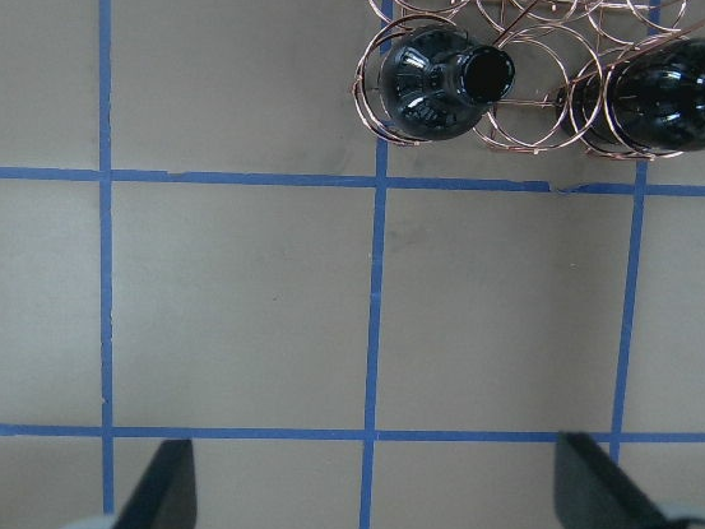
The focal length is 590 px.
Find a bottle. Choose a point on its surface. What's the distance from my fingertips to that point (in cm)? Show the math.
Where the fingertips would meet: pixel (371, 448), depth ~ 16.0 cm
Bottle: pixel (458, 74), depth ~ 27.2 cm
Forward = object depth - fingertip depth = 27.2 - 16.0 = 11.2 cm
Right of the fingertips ~ 4.8 cm
Down from the fingertips ~ -13.0 cm
Total distance = sqrt(forward**2 + right**2 + down**2) = sqrt(11.2**2 + 4.8**2 + (-13.0)**2) = 17.8 cm
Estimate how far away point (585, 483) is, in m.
0.127
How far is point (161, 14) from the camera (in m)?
0.504
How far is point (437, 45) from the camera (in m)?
0.351
